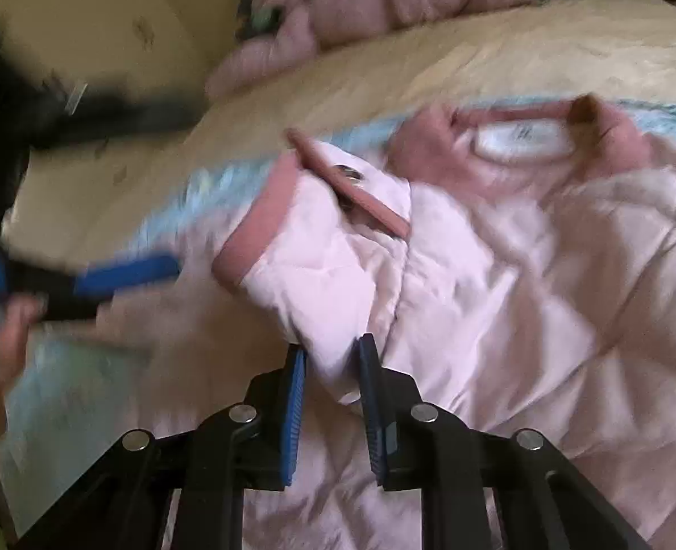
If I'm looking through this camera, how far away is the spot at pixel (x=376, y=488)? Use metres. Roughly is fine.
0.15 m.
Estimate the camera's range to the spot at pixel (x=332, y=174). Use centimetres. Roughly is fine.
17 cm.
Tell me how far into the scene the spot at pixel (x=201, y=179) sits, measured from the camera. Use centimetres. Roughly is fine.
60 cm.
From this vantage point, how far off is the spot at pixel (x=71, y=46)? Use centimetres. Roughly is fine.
134 cm.
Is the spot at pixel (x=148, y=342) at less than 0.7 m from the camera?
Yes.
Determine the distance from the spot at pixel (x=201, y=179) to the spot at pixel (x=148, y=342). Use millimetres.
386 mm.
